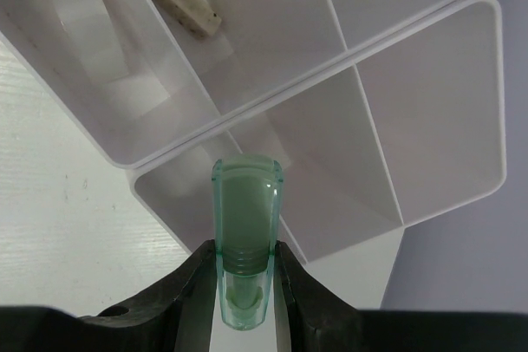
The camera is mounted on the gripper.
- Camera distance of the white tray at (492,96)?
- The white tray at (492,96) has a depth from the camera of 0.140 m.
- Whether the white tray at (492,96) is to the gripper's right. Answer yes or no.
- yes
